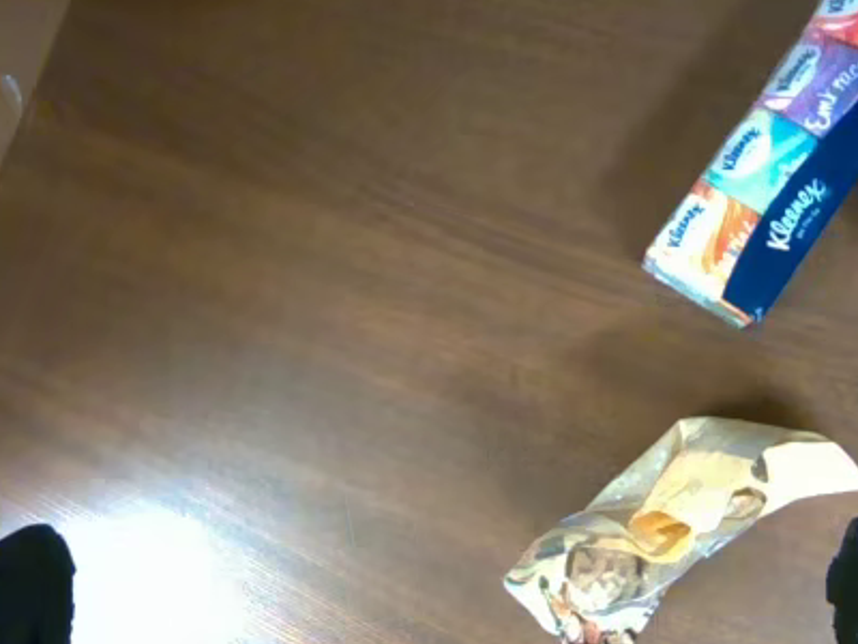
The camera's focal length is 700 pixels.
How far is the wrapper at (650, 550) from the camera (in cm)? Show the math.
Physical size ≈ 17.2 cm
Opposite edges: (549, 632), (799, 432)
Size in pixels = sqrt((799 - 549)^2 + (632 - 432)^2) = 320 px
Distance = focal length * physical size / size in pixels = 700 * 17.2 / 320 = 37.6 cm
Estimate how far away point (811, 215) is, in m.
0.381
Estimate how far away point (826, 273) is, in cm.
43.0
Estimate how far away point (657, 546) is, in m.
0.367
